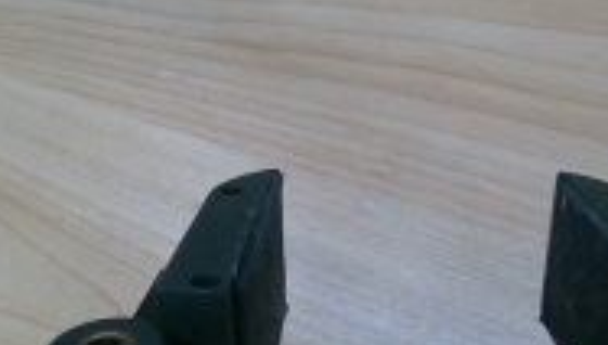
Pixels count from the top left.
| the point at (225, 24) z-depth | 7.6 inches |
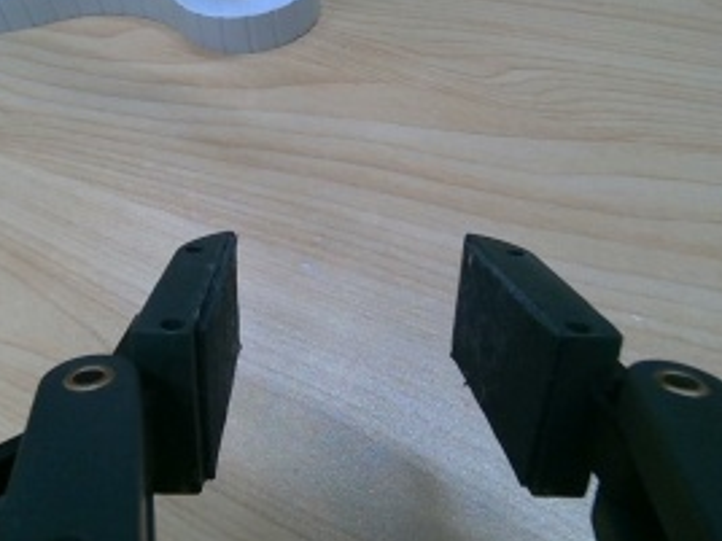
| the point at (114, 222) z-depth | 6.6 inches |
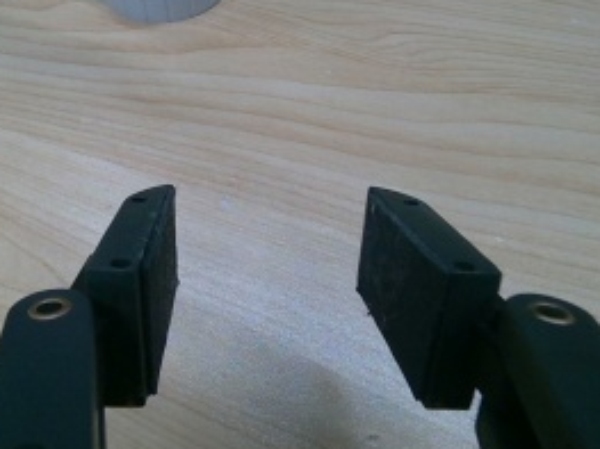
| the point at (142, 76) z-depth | 7.6 inches |
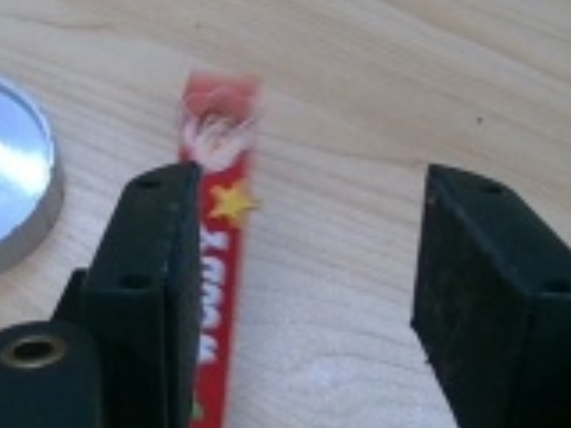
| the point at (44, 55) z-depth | 9.2 inches |
